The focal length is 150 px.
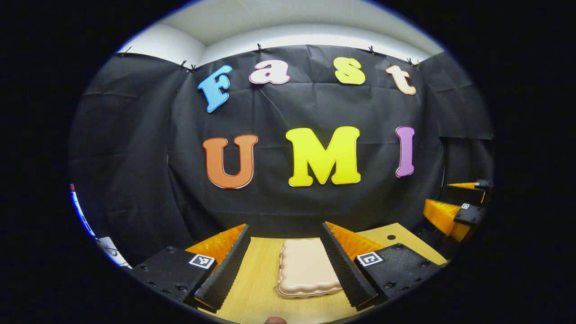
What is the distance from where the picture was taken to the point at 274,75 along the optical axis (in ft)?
2.008

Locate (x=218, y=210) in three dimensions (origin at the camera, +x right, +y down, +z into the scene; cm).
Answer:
(-37.5, 28.9, 66.8)

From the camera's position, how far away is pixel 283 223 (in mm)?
656

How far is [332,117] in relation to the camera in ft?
1.990

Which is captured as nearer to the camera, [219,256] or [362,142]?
[219,256]

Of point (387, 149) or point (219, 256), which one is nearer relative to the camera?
point (219, 256)

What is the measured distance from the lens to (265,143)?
65.0cm

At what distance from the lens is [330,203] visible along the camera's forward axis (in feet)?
2.083

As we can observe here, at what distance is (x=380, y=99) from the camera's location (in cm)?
57.0

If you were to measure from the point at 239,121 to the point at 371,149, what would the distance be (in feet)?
2.190

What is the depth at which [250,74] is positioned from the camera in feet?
2.036

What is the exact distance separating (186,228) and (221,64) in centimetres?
119.8

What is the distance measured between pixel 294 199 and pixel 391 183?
0.535 metres

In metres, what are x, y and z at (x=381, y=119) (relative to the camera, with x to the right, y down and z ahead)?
(0.485, -0.258, 0.583)

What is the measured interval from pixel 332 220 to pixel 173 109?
119.7 centimetres

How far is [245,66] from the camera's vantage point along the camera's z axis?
631 mm

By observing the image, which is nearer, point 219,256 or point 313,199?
point 219,256

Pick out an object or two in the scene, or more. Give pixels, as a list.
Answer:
- small pale pink suitcase (306, 270)
- wooden table (254, 283)
